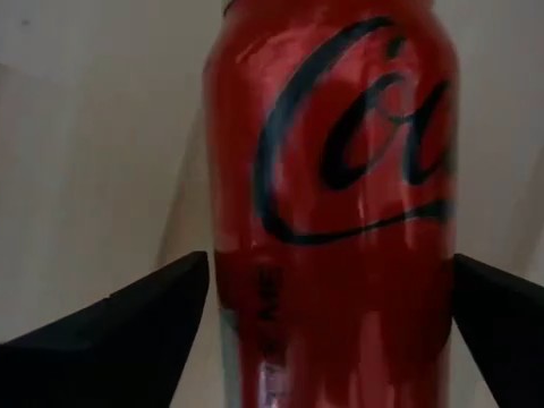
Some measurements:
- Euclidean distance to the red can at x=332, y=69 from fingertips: 0.06 m.
